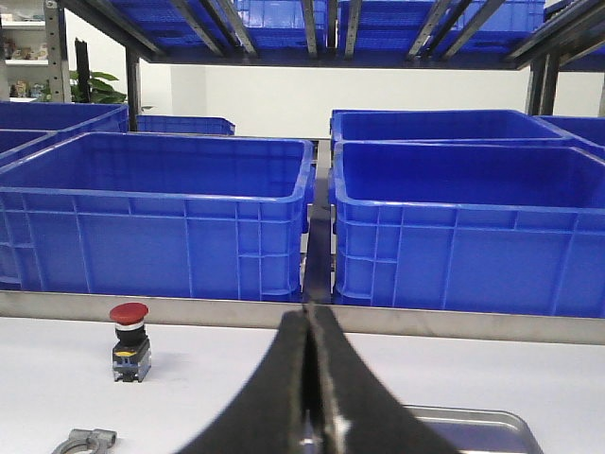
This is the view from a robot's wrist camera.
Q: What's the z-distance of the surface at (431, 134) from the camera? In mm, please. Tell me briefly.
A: Depth: 1111 mm.
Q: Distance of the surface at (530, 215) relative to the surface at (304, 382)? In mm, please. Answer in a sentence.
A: The distance is about 529 mm.
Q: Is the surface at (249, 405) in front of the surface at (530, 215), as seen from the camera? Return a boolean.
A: true
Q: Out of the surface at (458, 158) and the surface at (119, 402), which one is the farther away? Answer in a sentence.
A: The surface at (458, 158) sits farther back.
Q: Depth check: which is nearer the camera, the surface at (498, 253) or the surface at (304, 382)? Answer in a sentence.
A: The nearer one is the surface at (304, 382).
